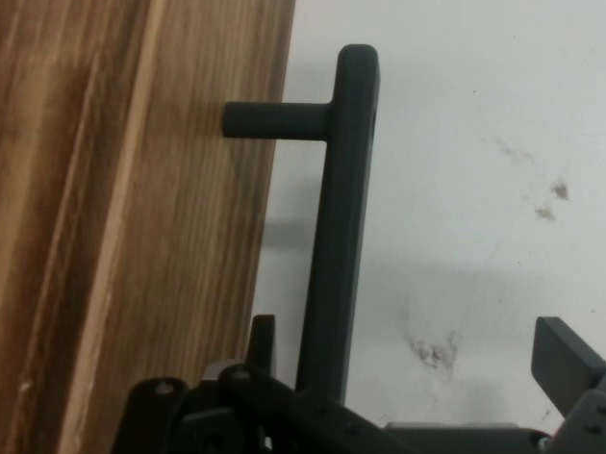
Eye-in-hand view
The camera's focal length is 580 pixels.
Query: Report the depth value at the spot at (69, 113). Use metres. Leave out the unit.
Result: 0.147
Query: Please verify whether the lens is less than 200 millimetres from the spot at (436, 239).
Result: no
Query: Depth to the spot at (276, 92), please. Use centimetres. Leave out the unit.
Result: 27.4
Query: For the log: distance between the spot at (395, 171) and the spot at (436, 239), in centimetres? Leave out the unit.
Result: 3.7
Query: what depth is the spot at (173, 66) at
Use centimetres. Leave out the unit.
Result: 17.7
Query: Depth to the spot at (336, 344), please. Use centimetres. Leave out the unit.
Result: 18.5
